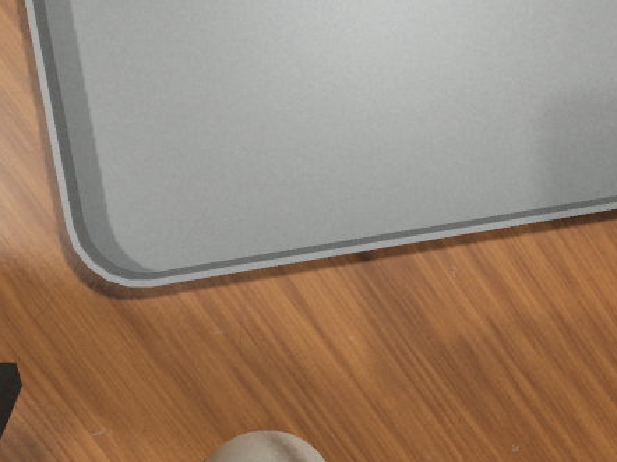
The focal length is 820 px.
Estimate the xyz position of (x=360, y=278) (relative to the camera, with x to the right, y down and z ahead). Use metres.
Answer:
(0.019, 0.017, 0.298)

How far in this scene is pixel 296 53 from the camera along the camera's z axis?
28.7 centimetres

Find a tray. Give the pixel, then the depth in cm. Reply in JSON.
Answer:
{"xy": [380, 69], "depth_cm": 29.0}

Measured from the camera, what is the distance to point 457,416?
0.306 meters

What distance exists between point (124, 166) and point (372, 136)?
0.087 meters

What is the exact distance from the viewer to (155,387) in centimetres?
29.3

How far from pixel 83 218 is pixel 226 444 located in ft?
0.309

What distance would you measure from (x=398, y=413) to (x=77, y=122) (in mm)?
155

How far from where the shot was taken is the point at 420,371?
0.994 feet

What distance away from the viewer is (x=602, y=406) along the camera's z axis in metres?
0.311

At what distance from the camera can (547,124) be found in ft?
0.978

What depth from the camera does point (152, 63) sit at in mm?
282

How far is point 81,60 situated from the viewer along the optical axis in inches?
11.00

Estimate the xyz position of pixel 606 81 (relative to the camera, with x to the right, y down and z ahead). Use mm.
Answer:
(108, -54, 299)
